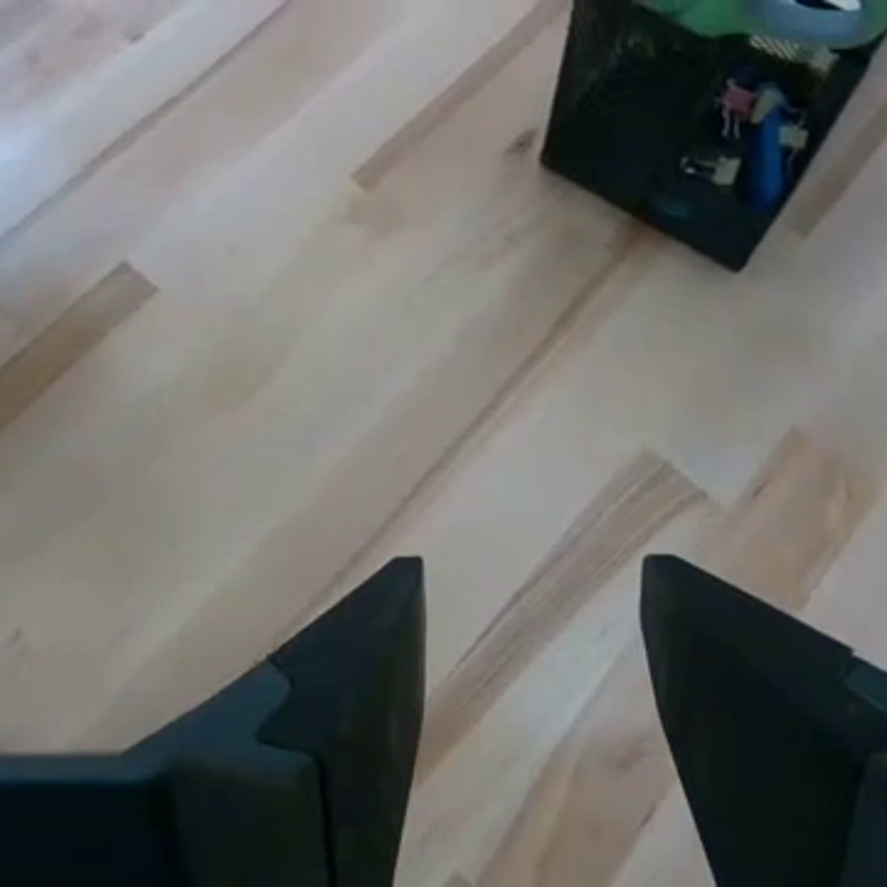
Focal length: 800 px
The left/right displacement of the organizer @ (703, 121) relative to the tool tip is 3.9in to the right.
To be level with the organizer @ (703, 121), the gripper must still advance 11.8in.
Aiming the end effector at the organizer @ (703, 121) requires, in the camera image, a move up.
